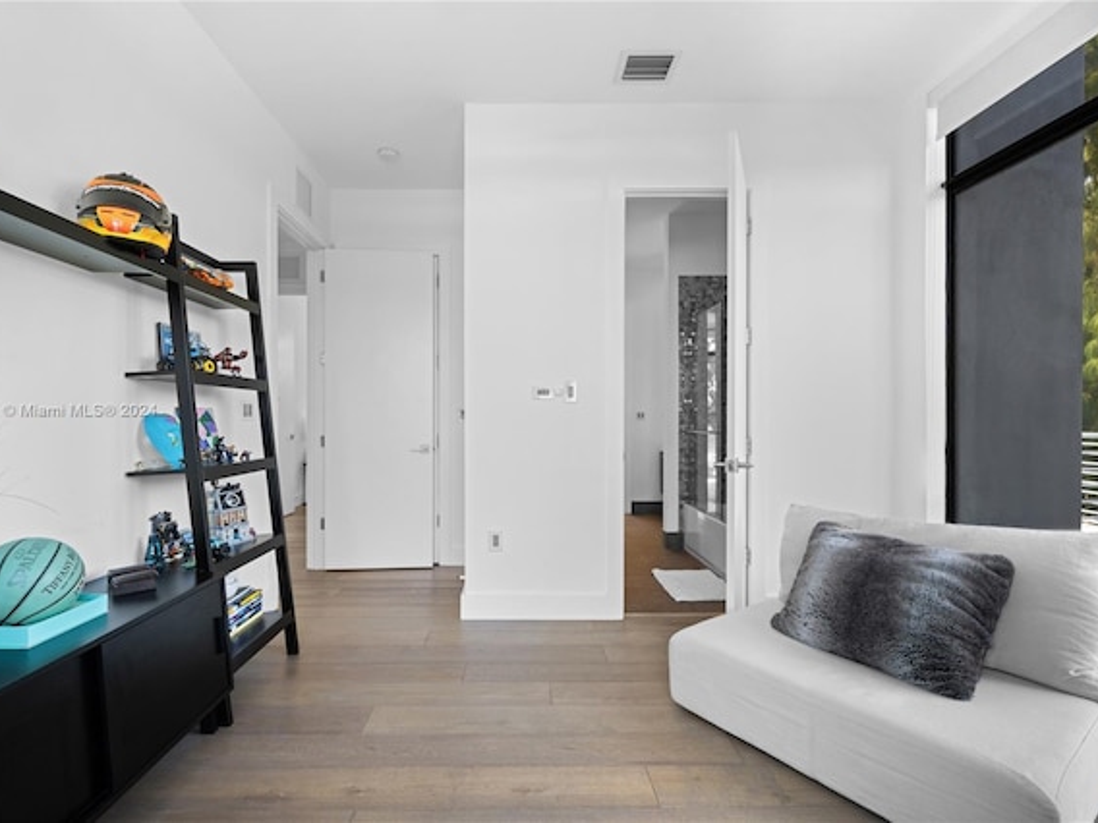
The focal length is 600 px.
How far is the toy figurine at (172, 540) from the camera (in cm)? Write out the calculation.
Edge pixels: (166, 511), (166, 567)
Physical span ≈ 20.3 cm
Apparent span = 567 − 511 = 56 px
Depth = focal length × physical span / apparent span = 600 × 20.3 / 56 = 217.5 cm
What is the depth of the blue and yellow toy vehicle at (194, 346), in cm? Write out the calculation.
Edge pixels: (156, 361), (216, 361)
Physical span ≈ 22.4 cm
Apparent span = 216 − 156 = 60 px
Depth = focal length × physical span / apparent span = 600 × 22.4 / 60 = 224.0 cm
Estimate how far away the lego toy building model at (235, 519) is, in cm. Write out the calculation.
Edge pixels: (227, 482), (232, 553)
Physical span ≈ 28.6 cm
Apparent span = √((232 − 227)² + (553 − 482)²) = 71 px
Depth = focal length × physical span / apparent span = 600 × 28.6 / 71 = 241.7 cm
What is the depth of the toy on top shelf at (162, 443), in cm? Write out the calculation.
Edge pixels: (163, 413), (172, 468)
Physical span ≈ 20.5 cm
Apparent span = √((172 − 163)² + (468 − 413)²) = 56 px
Depth = focal length × physical span / apparent span = 600 × 20.5 / 56 = 219.6 cm
